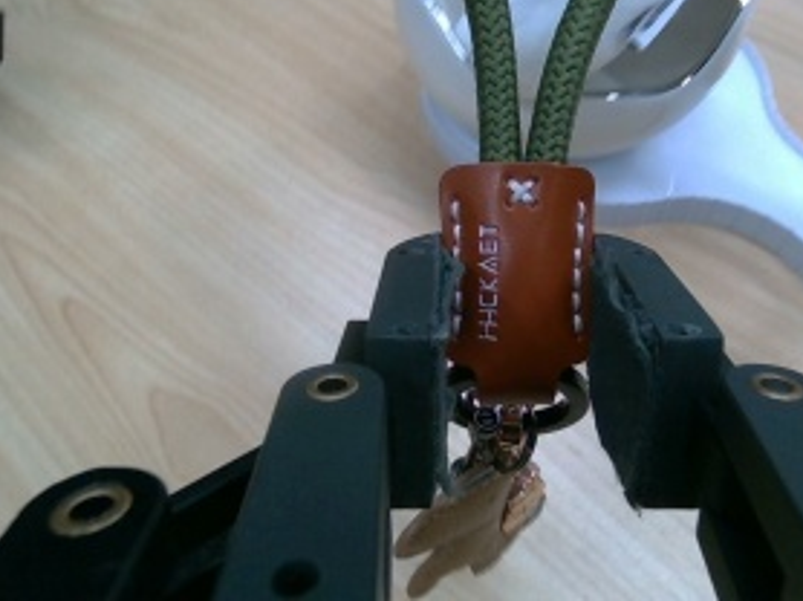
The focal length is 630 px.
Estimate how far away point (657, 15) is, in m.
0.177
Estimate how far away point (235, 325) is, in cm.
24.2
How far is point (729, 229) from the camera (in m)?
0.268
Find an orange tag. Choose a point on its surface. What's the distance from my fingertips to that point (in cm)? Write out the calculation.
Where the fingertips would meet: pixel (516, 290), depth ≈ 11.2 cm
Orange tag: pixel (515, 203), depth ≈ 9.2 cm
Ahead = object depth − fingertip depth = 9.2 − 11.2 = -2.0 cm
Right of the fingertips ≈ -0.2 cm
Down from the fingertips ≈ -1.4 cm
Distance = √(ahead² + right² + down²) = √((-2.0)² + (-0.2)² + (-1.4)²) = 2.4 cm
